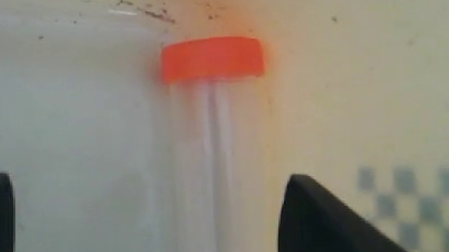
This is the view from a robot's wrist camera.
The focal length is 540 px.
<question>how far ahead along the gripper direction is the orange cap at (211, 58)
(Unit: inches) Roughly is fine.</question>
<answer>3 in</answer>
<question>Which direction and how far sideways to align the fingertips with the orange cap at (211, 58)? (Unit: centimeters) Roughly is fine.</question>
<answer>right by 2 cm</answer>
